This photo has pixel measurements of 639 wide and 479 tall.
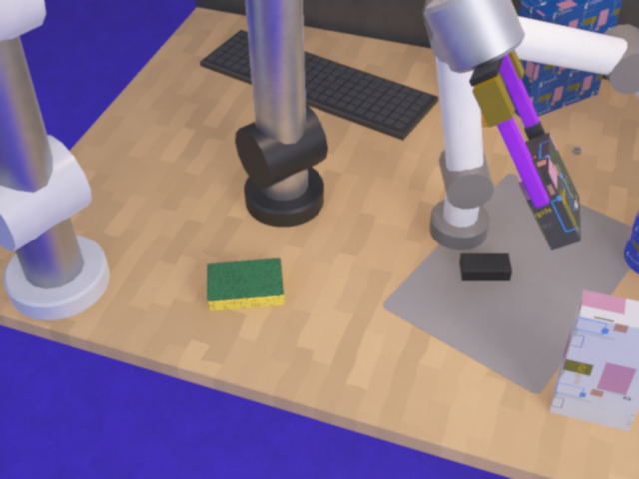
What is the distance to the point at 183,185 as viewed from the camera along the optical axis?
4.472 feet

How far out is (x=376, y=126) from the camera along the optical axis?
4.733 feet

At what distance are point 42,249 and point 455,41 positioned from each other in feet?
2.104

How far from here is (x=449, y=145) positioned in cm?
113.7

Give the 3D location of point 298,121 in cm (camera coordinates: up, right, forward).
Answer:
(16.6, -3.0, 119.0)

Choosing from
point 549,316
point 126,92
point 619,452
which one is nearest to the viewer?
point 619,452

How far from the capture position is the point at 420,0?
1.584 meters

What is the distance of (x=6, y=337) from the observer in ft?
6.809

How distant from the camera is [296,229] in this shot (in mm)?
1287

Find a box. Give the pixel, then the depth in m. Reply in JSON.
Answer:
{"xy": [485, 267], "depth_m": 1.192}

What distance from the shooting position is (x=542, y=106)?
4.785ft

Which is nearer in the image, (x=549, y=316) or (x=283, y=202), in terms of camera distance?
(x=549, y=316)

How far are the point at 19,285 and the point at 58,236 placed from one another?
114 mm

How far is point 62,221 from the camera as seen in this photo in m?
1.108

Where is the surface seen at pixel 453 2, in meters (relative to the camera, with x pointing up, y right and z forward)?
(0.198, 0.112, 0.710)

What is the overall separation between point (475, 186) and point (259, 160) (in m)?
0.307

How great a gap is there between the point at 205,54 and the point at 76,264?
61.6 centimetres

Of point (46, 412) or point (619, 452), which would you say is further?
point (46, 412)
